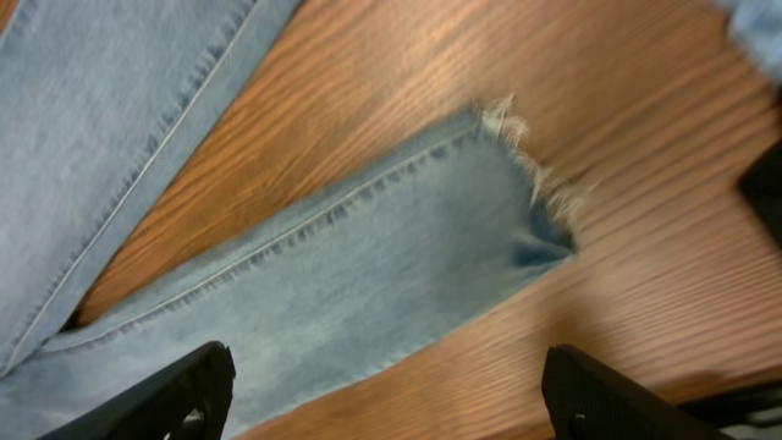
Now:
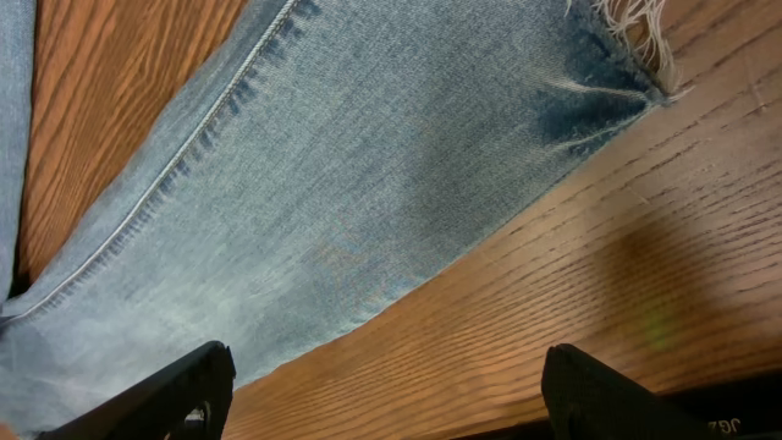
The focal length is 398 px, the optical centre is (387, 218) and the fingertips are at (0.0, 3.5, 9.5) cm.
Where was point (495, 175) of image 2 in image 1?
[487, 281]
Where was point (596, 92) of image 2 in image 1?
[544, 245]
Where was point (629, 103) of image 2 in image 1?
[560, 253]
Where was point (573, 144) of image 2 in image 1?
[531, 269]
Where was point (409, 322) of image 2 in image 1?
[414, 372]
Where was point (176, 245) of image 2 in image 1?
[244, 301]
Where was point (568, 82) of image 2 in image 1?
[531, 238]
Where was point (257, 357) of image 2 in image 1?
[286, 396]
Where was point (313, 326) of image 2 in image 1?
[342, 371]
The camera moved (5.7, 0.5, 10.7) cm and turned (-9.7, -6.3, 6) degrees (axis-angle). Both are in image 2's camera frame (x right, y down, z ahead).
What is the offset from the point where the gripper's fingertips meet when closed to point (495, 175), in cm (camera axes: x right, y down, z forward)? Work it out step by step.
In image 1: (487, 281)
Lens distortion: small
Without the rotation = (487, 281) rotated by (9.7, 6.3, -6) degrees = (536, 201)
Parallax in x = 536 - 495 = 41 px
Pixels from centre = 536 - 387 = 149 px
Depth = (focal length * move right - pixels from centre * move ahead) / parallax = (398 * 5.7 - 149 * 10.7) / 41 = (2268.6 - 1594.3) / 41 = 674.3 / 41 = 16.4 cm
Right of the camera = (x - centre x) * depth / focal length = (495 - 387) * 16.4 / 398 = 4.5 cm
Down from the camera = (y - centre y) * depth / focal length = (175 - 218) * 16.4 / 398 = -1.8 cm
Offset = (right, down, depth) - fingertips = (4.5, -1.8, 16.4) - (0.0, 3.5, 9.5) = (4.5, -5.3, 6.9) cm
Between the fingers? no
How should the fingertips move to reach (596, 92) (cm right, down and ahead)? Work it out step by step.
In image 1: (544, 245)
Lens distortion: small
Without the rotation = (544, 245) rotated by (9.7, 6.3, -6) degrees = (597, 157)
Parallax in y = 157 - 92 = 65 px
Pixels from centre = 157 - 218 = -61 px
Depth = (focal length * move down - pixels from centre * move ahead) / parallax = (398 * 0.5 - (-61) * 10.7) / 65 = (199 - (-652.7)) / 65 = 851.7 / 65 = 13.1 cm
Right of the camera = (x - centre x) * depth / focal length = (596 - 387) * 13.1 / 398 = 6.9 cm
Down from the camera = (y - centre y) * depth / focal length = (92 - 218) * 13.1 / 398 = -4.1 cm
Offset = (right, down, depth) - fingertips = (6.9, -4.1, 13.1) - (0.0, 3.5, 9.5) = (6.9, -7.6, 3.6) cm
Between the fingers? no
